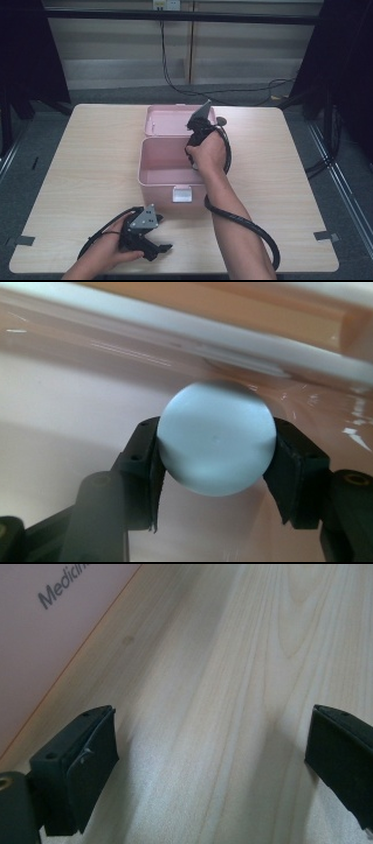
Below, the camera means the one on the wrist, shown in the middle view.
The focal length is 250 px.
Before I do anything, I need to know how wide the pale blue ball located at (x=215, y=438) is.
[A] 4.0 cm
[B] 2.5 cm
A
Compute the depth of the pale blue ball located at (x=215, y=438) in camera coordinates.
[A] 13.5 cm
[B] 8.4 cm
B
